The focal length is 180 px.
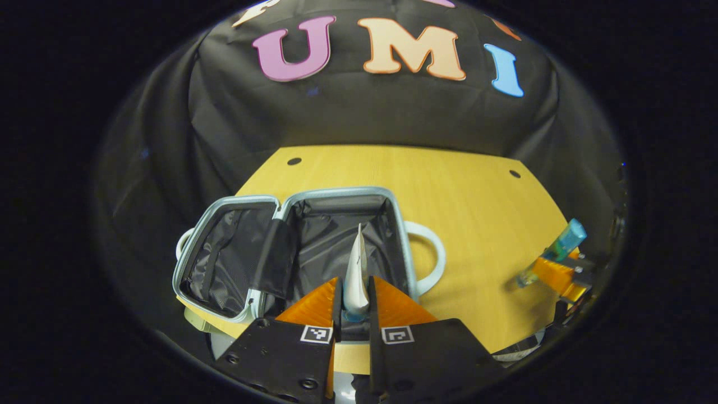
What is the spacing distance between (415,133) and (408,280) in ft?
1.954

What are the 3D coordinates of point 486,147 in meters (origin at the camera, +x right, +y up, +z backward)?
(0.553, 0.284, -0.591)

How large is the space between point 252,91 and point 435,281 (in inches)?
34.71

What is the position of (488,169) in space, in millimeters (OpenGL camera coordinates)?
(495, 155, -536)

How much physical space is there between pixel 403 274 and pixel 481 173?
51.7 cm

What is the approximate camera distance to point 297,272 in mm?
300

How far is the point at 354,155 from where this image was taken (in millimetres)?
641

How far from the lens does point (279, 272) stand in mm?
255

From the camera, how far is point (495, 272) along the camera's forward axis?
0.868 feet

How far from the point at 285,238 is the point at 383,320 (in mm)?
277

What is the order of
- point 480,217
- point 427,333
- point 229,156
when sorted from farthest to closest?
point 229,156, point 480,217, point 427,333

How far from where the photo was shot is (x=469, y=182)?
0.483 metres

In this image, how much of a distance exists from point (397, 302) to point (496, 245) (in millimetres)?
364

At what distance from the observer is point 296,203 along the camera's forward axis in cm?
37.0

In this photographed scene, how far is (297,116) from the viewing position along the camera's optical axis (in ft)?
1.943

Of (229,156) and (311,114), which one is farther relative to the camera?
(229,156)

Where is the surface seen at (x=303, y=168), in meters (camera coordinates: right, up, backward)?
(-0.192, 0.146, -0.596)

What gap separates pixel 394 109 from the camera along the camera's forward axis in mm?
542

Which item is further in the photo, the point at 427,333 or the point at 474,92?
the point at 474,92

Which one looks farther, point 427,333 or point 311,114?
point 311,114

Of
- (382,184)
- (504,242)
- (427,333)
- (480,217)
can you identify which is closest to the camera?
(427,333)

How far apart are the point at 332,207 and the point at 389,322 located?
1.063 feet

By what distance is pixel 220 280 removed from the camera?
0.745 feet
